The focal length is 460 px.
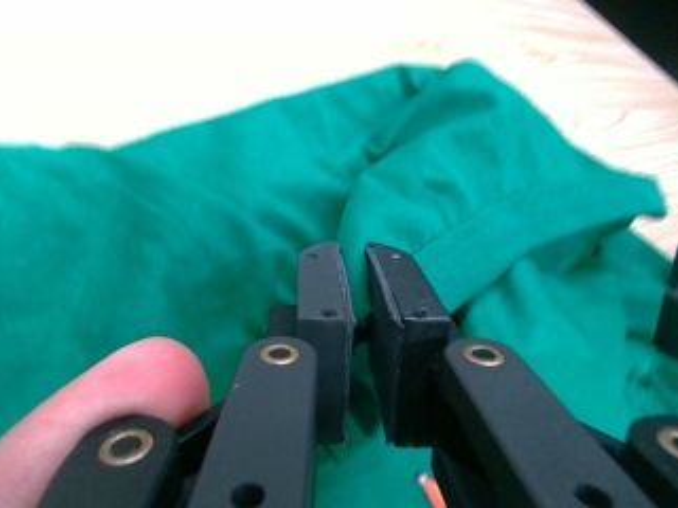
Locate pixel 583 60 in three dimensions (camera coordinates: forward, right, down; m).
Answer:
(0.382, 0.198, -0.157)

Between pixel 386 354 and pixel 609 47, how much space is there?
18.76 inches

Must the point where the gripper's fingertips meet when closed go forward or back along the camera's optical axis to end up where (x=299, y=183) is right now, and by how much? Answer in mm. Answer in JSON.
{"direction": "forward", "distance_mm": 29}

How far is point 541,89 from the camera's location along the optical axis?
30.6cm

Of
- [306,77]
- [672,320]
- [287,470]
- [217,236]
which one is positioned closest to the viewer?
[287,470]

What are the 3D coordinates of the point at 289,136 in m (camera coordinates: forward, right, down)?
(0.157, -0.017, -0.040)

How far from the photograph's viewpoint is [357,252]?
0.116m

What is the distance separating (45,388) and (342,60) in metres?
0.196

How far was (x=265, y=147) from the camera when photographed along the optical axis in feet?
0.479

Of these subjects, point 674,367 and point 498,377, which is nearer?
point 498,377

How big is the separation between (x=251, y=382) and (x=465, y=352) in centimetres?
3.3

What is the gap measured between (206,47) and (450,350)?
0.169 metres

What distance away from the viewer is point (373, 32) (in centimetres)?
25.7

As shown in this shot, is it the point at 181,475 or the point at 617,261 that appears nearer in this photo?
the point at 181,475

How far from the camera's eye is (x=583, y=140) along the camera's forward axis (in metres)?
0.283

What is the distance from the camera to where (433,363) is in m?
0.076

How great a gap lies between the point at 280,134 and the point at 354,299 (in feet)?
0.256

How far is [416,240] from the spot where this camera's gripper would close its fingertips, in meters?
0.029

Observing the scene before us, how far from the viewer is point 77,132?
0.443 ft

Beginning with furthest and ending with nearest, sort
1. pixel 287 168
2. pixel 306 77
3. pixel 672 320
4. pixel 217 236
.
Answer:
pixel 306 77, pixel 672 320, pixel 287 168, pixel 217 236

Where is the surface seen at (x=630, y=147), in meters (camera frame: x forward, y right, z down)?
(0.310, 0.189, -0.070)

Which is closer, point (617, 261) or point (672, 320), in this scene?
point (672, 320)

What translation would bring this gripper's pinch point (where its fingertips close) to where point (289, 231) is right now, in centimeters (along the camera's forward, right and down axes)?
(1.6, -1.7, -1.3)

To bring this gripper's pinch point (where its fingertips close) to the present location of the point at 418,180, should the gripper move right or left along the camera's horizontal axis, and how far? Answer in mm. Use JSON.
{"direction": "right", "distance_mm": 22}

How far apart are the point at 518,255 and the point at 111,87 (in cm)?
14.7

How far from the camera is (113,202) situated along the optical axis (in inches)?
4.24

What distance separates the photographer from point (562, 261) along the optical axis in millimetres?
179
